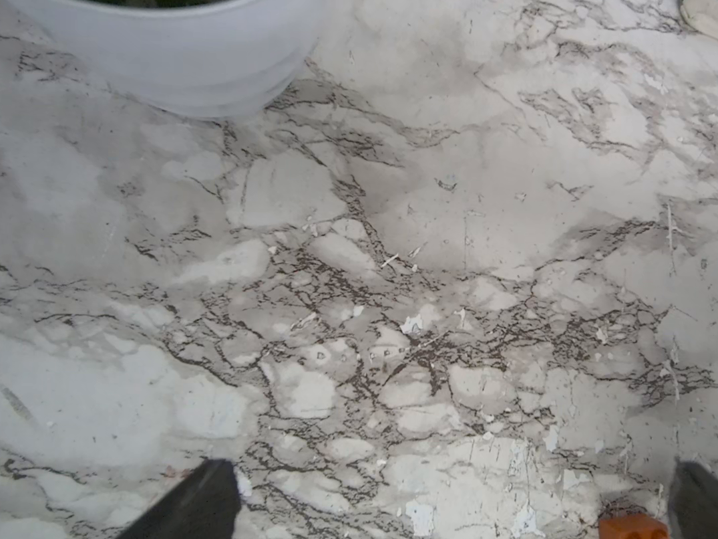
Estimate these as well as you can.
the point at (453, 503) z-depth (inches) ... 9.5
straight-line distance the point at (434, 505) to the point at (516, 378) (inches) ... 3.0
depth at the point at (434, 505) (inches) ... 9.5
